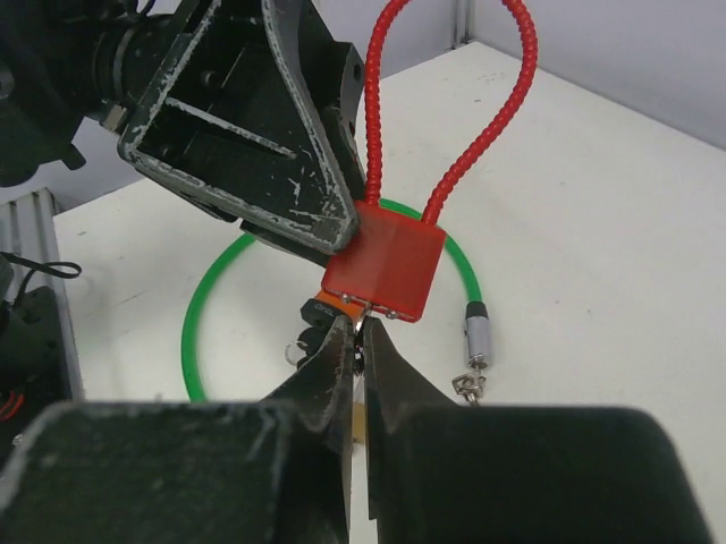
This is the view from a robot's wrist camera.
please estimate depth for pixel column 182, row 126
Around 15.2 centimeters.
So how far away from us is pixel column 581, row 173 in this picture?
Around 49.8 centimeters.
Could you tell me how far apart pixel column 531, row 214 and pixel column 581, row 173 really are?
Around 9.2 centimeters.
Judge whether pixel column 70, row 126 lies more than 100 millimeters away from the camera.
Yes.
